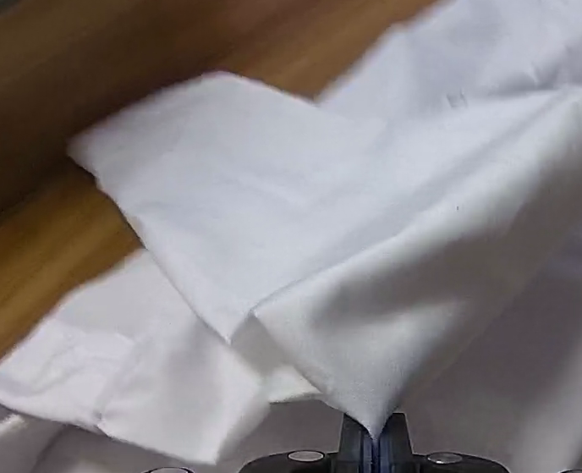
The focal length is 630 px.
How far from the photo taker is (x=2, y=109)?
36.7cm

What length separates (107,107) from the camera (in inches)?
17.04

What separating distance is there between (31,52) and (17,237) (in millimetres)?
118

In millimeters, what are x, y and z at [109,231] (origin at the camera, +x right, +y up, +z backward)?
(-106, 4, -361)

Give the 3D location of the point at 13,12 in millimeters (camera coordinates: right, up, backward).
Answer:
(-179, 141, -356)

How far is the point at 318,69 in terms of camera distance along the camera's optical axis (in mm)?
456

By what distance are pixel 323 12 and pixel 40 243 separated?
31.7 cm

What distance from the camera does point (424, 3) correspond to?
51.4cm

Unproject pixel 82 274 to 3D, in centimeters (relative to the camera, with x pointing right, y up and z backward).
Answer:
(-11.6, -2.0, -33.7)

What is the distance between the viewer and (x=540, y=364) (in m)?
0.232

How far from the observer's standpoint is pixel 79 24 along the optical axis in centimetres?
39.8

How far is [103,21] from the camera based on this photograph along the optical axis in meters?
0.412

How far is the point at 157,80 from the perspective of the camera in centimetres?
46.2

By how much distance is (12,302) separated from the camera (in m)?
0.335

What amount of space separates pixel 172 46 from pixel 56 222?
16.7 cm
